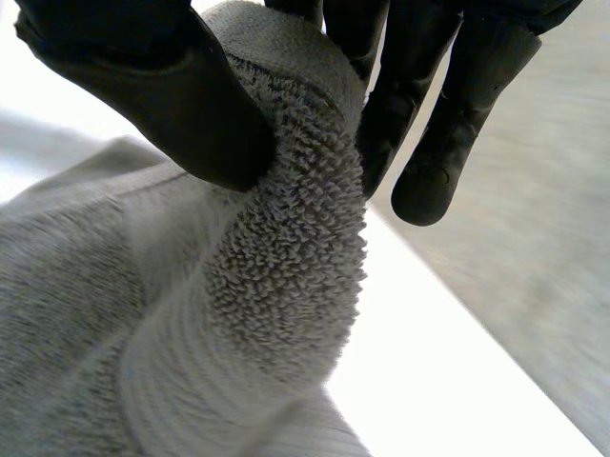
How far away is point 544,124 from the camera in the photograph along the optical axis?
1.971 feet

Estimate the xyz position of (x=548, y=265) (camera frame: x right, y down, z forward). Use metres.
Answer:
(0.383, 0.062, 0.578)

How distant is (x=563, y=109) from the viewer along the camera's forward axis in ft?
1.915

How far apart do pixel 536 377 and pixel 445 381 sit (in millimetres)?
236

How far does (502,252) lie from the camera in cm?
62.4

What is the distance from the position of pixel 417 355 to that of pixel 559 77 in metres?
0.497

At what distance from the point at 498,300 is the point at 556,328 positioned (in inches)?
3.50

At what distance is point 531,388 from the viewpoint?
21.30 inches

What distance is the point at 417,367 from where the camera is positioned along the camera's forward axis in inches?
17.26

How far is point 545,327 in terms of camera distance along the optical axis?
1.879 ft

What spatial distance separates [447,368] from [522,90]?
1.566ft

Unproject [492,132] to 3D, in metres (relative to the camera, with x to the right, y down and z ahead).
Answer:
(0.335, -0.163, 0.655)

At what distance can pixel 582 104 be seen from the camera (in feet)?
1.863

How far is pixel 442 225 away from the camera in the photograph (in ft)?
2.294
